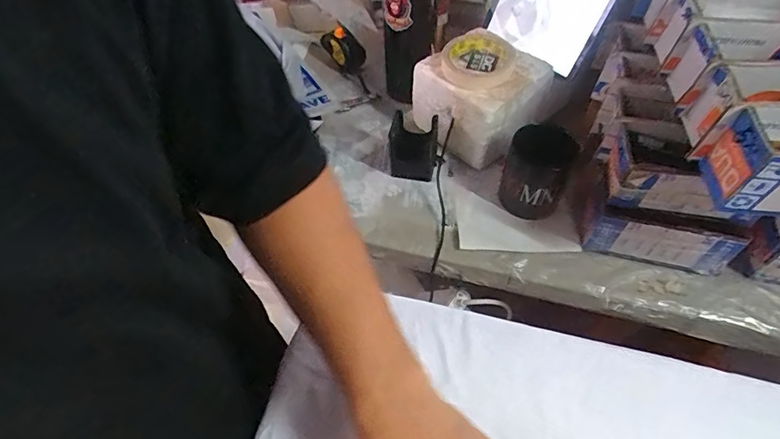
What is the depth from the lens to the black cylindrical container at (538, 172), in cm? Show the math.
Edges: (554, 125), (516, 216)
Actual size parallel to the image plane ≈ 13.0 cm
Apparent size = √((554 - 516)² + (216 - 125)²) = 99 px
Focal length ≈ 470 px
Distance from the camera = focal length · actual size / apparent size = 470 · 13.0 / 99 = 61.7 cm
